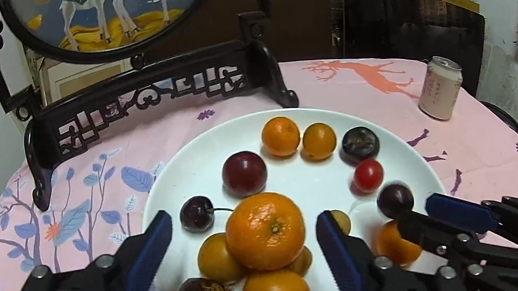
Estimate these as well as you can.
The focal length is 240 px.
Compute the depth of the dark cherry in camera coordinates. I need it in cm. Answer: About 17.9 cm.
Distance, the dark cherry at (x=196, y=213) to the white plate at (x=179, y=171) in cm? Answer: About 5.7 cm.
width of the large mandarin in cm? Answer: About 4.4 cm.
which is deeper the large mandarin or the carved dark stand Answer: The carved dark stand.
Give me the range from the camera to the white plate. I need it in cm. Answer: About 22.3 cm.
